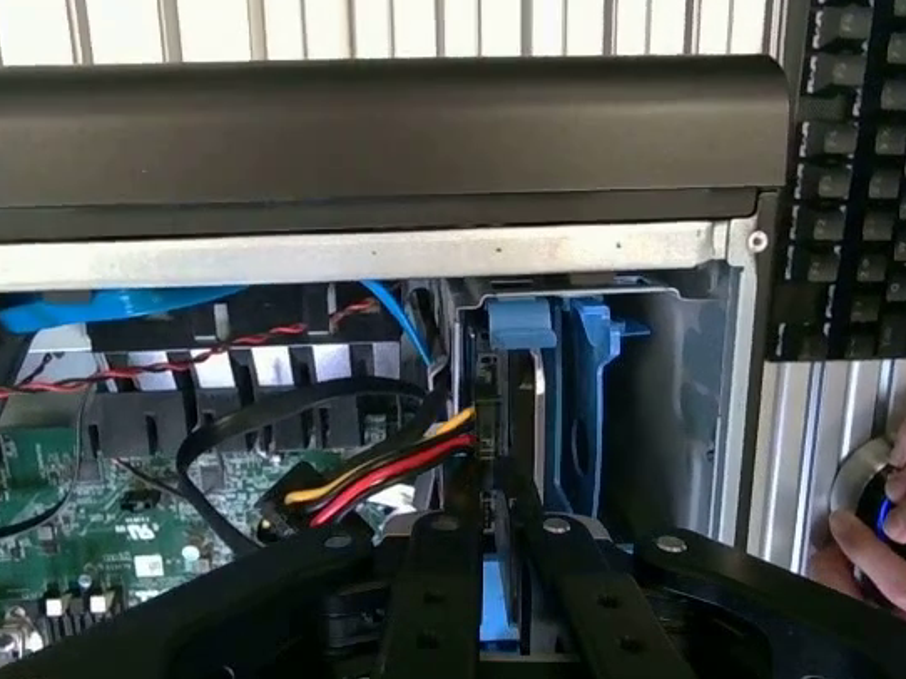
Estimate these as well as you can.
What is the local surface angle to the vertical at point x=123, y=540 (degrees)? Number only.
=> 89
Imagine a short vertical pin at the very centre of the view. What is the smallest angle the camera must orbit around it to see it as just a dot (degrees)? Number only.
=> 17
